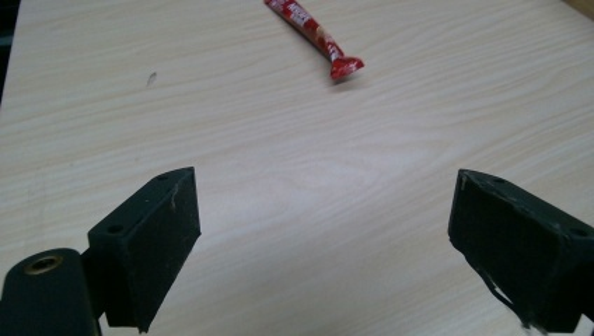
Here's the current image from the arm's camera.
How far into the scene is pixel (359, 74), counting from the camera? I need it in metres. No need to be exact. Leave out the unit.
0.26

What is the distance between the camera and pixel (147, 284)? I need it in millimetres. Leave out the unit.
70

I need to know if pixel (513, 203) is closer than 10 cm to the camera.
yes

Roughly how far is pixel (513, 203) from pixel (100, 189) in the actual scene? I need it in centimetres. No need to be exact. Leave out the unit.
21

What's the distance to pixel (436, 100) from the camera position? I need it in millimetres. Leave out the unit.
242

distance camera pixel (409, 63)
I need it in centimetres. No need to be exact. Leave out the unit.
27

